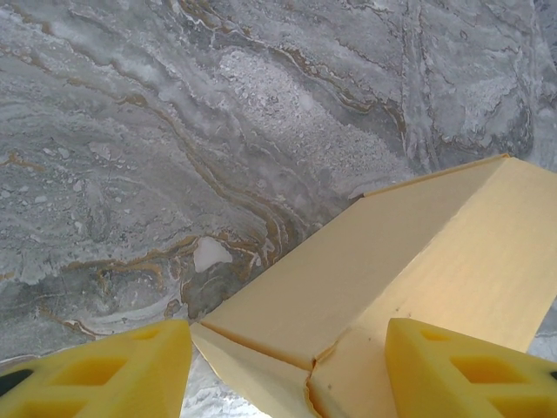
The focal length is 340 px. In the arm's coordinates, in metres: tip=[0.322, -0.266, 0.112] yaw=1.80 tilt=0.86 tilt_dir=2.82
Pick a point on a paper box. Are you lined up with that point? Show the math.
Paper box: at (451, 248)
Spot straight below the gripper: (208, 323)
Error right in the image ≈ 0.065 m
Error up in the image ≈ 0.028 m
Image right, in the arm's axes = (cos(yaw), sin(yaw)) = (cos(1.80), sin(1.80)) = (-0.227, 0.974)
Image up, in the arm's axes = (-sin(yaw), cos(yaw)) = (-0.974, -0.227)
Move = error right × image right + error up × image up = 0.065 × (-0.227, 0.974) + 0.028 × (-0.974, -0.227) = (-0.042, 0.057) m
Goal = tip + move = (0.322, -0.266) + (-0.042, 0.057) = (0.280, -0.209) m
Length of the move = √((-0.042)² + 0.057²) = 0.071 m
Lined up (within 0.02 m)? 0.071 ≥ 0.02, so no
